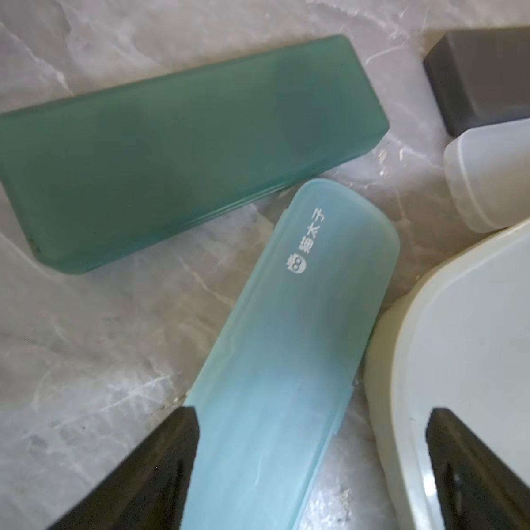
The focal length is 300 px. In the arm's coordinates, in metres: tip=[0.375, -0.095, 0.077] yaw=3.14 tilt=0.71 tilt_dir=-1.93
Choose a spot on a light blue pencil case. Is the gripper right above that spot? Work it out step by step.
Light blue pencil case: at (295, 343)
Going straight down, the gripper lands at: (276, 389)
Error right in the picture ≈ 0.009 m
Error up in the picture ≈ 0.020 m
Picture right, in the arm's axes = (cos(yaw), sin(yaw)) = (cos(3.14), sin(3.14)) = (-1.000, 0.002)
Picture up, in the arm's axes = (-sin(yaw), cos(yaw)) = (-0.002, -1.000)
Move = error right × picture right + error up × picture up = 0.009 × (-1.000, 0.002) + 0.020 × (-0.002, -1.000) = (-0.009, -0.020) m
Goal = tip + move = (0.375, -0.095) + (-0.009, -0.020) = (0.366, -0.115) m
Length of the move = √((-0.009)² + (-0.020)²) = 0.022 m
Lined up (within 0.02 m)? 0.022 ≥ 0.02, so no
